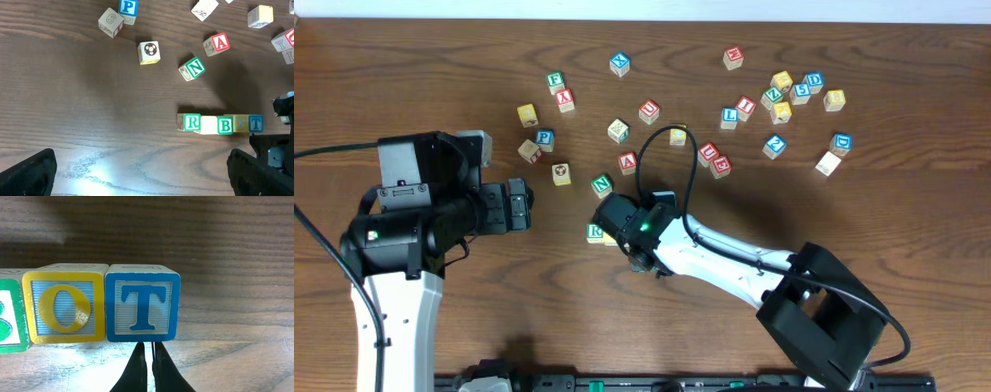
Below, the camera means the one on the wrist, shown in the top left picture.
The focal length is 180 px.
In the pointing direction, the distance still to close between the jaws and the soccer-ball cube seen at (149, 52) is 9 inches.
